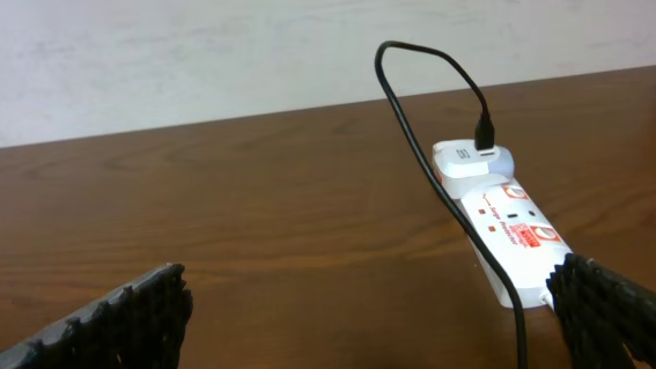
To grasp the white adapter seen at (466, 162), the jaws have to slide right.
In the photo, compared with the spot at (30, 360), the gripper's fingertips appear higher.
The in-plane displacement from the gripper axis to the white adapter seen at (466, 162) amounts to 0.10m to the right and 0.08m down.
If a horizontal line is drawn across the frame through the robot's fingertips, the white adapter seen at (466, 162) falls above it.
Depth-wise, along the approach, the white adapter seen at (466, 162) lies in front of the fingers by 0.25m.
